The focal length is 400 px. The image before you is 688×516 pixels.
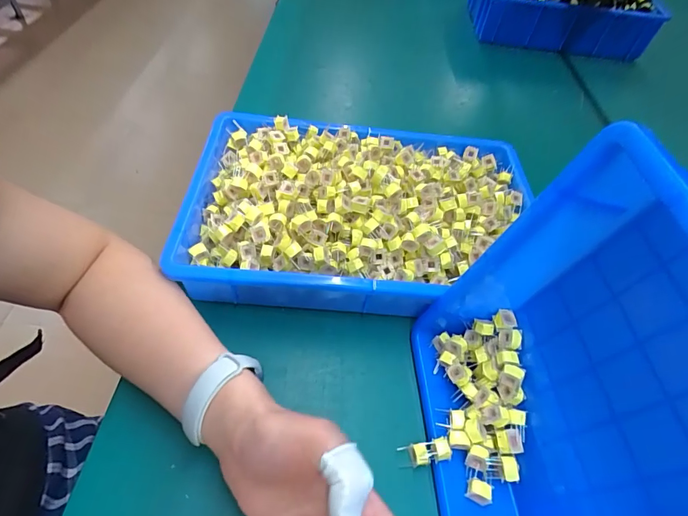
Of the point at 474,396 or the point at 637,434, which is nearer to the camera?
the point at 637,434

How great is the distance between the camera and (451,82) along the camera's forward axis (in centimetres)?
94.0

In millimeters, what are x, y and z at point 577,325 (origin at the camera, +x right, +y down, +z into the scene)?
(163, 48, 288)

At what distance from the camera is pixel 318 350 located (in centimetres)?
37.4

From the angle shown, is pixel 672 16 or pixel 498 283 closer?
pixel 498 283

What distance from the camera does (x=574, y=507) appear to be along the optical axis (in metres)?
0.266

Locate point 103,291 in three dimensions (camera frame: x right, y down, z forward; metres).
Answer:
(-0.193, 0.027, 0.318)

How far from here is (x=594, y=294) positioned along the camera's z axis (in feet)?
0.908

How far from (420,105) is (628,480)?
90.0 centimetres

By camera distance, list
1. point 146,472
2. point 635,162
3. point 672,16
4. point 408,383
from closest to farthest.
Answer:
point 635,162
point 146,472
point 408,383
point 672,16

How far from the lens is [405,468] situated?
1.049 ft

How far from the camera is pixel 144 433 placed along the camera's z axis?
0.994ft

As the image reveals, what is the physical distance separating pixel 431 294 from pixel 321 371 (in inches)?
4.69

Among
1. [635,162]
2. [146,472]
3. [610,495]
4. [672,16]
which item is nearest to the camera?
[635,162]

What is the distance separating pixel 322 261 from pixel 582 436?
23.0 centimetres

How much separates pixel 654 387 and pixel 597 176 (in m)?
0.123

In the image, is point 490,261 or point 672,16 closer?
point 490,261

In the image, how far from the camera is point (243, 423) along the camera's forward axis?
0.247 metres

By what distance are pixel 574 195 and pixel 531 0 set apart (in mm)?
678

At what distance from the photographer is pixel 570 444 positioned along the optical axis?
27.7cm

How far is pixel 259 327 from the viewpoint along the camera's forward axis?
0.384 meters

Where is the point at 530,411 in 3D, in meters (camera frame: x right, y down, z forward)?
(0.143, 0.118, 0.314)

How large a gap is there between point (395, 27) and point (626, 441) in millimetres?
791
